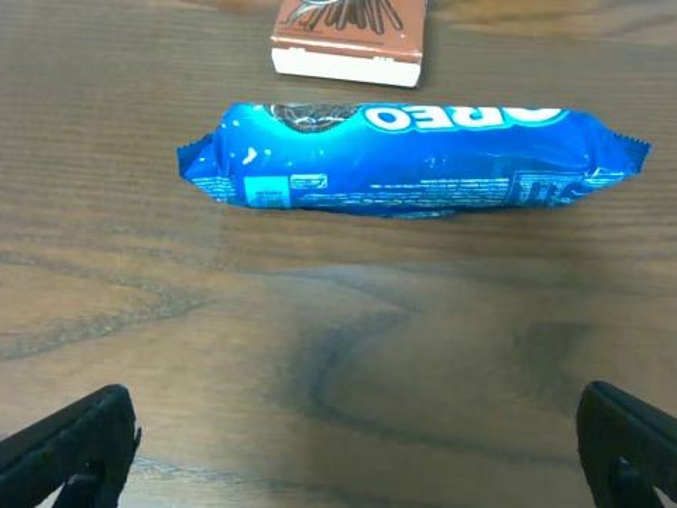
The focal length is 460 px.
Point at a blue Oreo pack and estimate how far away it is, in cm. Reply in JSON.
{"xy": [411, 155], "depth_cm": 17.5}
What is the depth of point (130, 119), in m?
0.22
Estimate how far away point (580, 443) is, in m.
0.09
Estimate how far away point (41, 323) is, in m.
0.18
